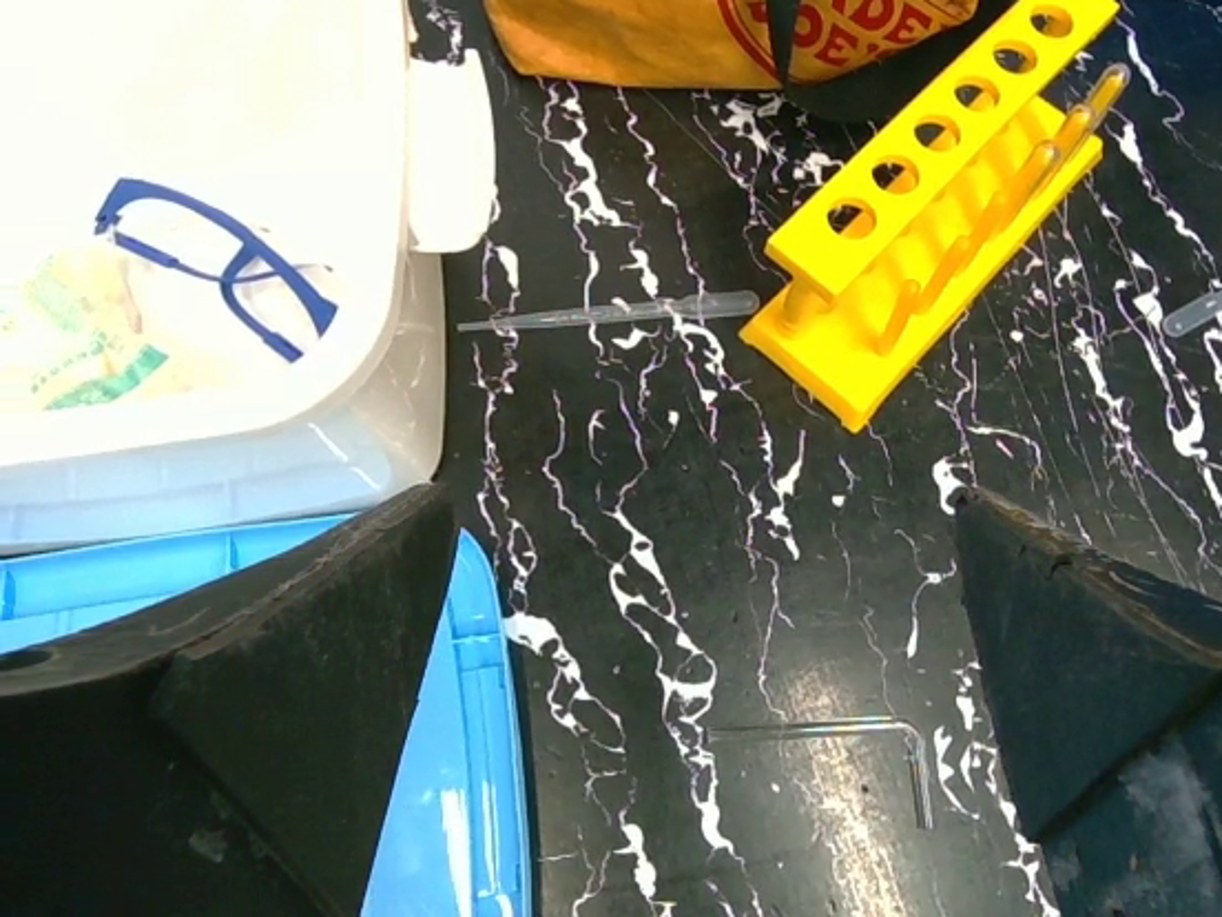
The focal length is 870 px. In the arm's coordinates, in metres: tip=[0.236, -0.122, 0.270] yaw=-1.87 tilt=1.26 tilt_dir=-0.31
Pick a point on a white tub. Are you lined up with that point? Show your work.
White tub: at (421, 145)
Going straight down, the gripper lands at: (669, 659)
Error right in the picture ~ -0.095 m
Error up in the picture ~ 0.156 m
Picture right, in the arm's axes = (cos(yaw), sin(yaw)) = (cos(-1.87), sin(-1.87)) = (-0.295, -0.956)
Picture up, in the arm's axes = (-sin(yaw), cos(yaw)) = (0.956, -0.295)
Move = error right * picture right + error up * picture up = -0.095 * (-0.295, -0.956) + 0.156 * (0.956, -0.295) = (0.177, 0.045) m
Goal = tip + move = (0.236, -0.122) + (0.177, 0.045) = (0.413, -0.077) m
Distance to move = sqrt(0.177**2 + 0.045**2) = 0.183 m
Lined up (within 0.02 m)? 0.183 >= 0.02, so no
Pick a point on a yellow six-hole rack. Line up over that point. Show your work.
Yellow six-hole rack: at (939, 184)
Going straight down, the gripper lands at: (669, 659)
Error right in the picture ~ 0.112 m
Error up in the picture ~ 0.196 m
Picture right, in the arm's axes = (cos(yaw), sin(yaw)) = (cos(-1.87), sin(-1.87)) = (-0.295, -0.956)
Picture up, in the arm's axes = (-sin(yaw), cos(yaw)) = (0.956, -0.295)
Move = error right * picture right + error up * picture up = 0.112 * (-0.295, -0.956) + 0.196 * (0.956, -0.295) = (0.154, -0.165) m
Goal = tip + move = (0.236, -0.122) + (0.154, -0.165) = (0.390, -0.287) m
Distance to move = sqrt(0.154**2 + (-0.165)**2) = 0.226 m
Lined up already (within 0.02 m)? 0.226 >= 0.02, so no
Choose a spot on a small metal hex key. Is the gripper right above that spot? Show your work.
Small metal hex key: at (855, 732)
Going straight down, the gripper lands at: (669, 659)
Error right in the picture ~ 0.083 m
Error up in the picture ~ -0.030 m
Picture right, in the arm's axes = (cos(yaw), sin(yaw)) = (cos(-1.87), sin(-1.87)) = (-0.295, -0.956)
Picture up, in the arm's axes = (-sin(yaw), cos(yaw)) = (0.956, -0.295)
Move = error right * picture right + error up * picture up = 0.083 * (-0.295, -0.956) + (-0.030) * (0.956, -0.295) = (-0.053, -0.070) m
Goal = tip + move = (0.236, -0.122) + (-0.053, -0.070) = (0.183, -0.192) m
Distance to move = sqrt((-0.053)**2 + (-0.070)**2) = 0.088 m
Lined up (within 0.02 m)? 0.088 >= 0.02, so no
